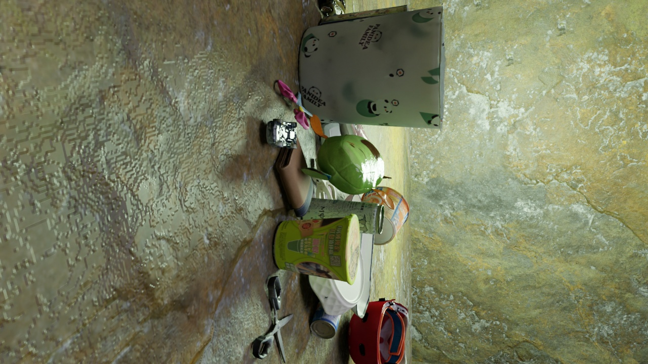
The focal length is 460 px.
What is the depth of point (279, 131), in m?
0.69
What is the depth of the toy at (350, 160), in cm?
84.8
